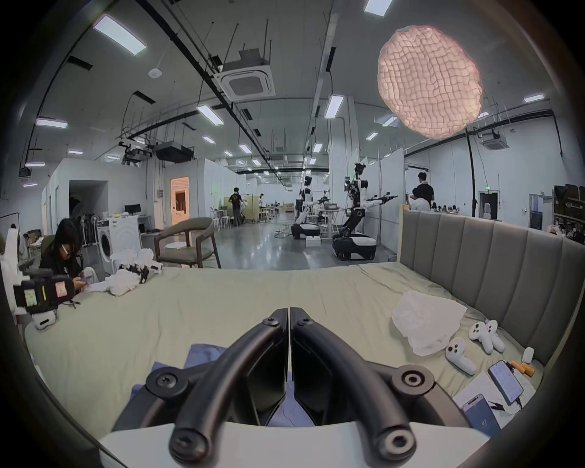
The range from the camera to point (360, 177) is 101.8 inches.
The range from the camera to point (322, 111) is 215.3 inches.
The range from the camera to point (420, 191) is 106.4 inches.
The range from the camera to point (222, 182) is 288.8 inches.
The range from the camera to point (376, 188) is 130.0 inches.
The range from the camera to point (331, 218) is 169.8 inches.
